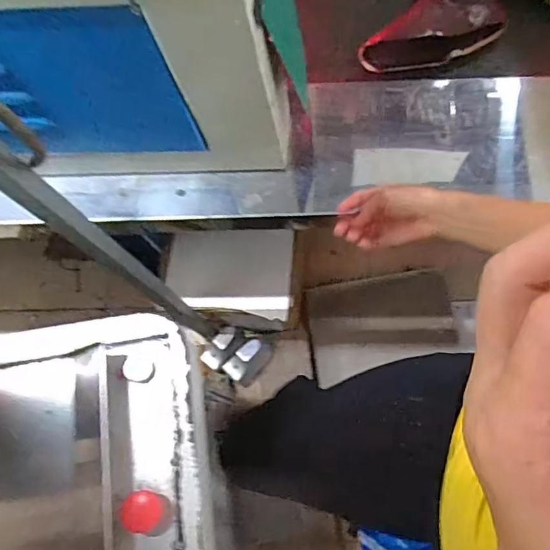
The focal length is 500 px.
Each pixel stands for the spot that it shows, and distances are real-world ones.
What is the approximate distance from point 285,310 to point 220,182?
1.511ft

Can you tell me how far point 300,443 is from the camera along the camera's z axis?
0.910 m

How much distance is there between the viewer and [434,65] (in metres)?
0.833

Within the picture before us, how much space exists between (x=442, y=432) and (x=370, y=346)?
20.46 inches

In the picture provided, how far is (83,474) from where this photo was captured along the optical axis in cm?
68.3

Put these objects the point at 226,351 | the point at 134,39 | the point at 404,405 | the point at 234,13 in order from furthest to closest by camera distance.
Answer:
the point at 226,351 → the point at 404,405 → the point at 134,39 → the point at 234,13

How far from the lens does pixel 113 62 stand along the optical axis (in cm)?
59.5

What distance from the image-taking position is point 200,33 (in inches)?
21.14

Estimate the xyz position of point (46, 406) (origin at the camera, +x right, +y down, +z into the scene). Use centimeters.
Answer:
(-31.3, 18.4, 73.9)

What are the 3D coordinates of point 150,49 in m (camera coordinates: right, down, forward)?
(-0.128, -0.239, 0.569)

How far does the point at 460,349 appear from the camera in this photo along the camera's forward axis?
1386 mm

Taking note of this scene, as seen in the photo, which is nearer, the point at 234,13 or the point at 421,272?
the point at 234,13

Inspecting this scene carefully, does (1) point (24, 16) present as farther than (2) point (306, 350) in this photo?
No

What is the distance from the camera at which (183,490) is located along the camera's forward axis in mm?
525

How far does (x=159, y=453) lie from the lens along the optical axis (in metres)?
0.551

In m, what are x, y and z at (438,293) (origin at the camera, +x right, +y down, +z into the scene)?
(0.472, 0.054, 1.392)

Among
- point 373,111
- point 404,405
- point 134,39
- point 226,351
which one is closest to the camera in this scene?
point 134,39

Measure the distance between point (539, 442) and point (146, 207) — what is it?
29.10 inches

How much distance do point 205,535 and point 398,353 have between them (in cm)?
96.1

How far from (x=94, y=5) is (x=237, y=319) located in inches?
35.65

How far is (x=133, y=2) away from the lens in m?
0.507

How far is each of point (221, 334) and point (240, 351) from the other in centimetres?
7.5

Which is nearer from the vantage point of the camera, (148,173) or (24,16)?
(24,16)
